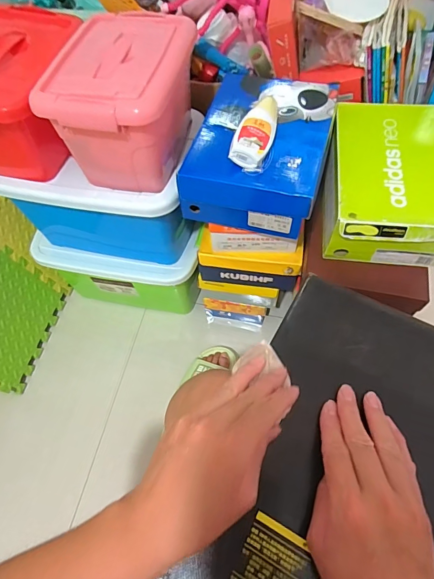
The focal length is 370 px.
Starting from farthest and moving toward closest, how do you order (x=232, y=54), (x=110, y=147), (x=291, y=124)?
(x=232, y=54)
(x=291, y=124)
(x=110, y=147)

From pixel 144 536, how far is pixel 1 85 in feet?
2.078

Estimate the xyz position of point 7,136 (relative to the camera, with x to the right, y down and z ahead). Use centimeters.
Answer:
(-33.2, -24.2, 58.5)

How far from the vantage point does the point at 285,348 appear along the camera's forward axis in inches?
12.84

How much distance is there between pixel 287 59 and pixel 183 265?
448 mm

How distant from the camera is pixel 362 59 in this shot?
27.42 inches

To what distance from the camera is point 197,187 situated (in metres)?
0.582

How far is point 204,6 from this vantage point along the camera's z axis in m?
0.782

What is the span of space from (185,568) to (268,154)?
0.528 m

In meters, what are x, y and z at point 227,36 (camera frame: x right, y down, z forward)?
(0.022, -0.546, 0.799)

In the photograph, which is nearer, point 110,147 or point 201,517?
point 201,517

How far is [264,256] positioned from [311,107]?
0.271 metres

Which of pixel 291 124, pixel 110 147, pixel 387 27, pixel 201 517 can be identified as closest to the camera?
pixel 201 517

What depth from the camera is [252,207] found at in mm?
584

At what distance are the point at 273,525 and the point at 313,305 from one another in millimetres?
179

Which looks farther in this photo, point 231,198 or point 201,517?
point 231,198

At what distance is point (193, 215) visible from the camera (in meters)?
0.634

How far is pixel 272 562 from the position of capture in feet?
0.843

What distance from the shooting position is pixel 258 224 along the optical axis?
61.1 cm

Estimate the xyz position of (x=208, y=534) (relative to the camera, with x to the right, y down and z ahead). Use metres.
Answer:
(-0.005, 0.156, 0.233)

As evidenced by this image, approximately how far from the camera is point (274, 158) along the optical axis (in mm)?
573

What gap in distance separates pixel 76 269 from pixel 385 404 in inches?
30.30

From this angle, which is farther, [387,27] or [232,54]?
[232,54]
